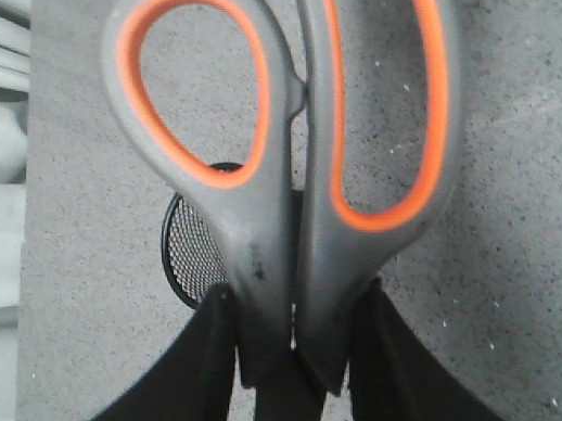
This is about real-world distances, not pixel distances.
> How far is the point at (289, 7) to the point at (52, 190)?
311 mm.
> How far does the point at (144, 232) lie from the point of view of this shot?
486 mm.
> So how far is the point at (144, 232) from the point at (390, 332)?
418 mm.
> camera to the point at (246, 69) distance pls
451 mm.
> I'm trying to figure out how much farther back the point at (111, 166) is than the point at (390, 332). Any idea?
430 mm.
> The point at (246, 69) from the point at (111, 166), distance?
171 mm.
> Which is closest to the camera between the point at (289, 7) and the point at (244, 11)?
The point at (244, 11).
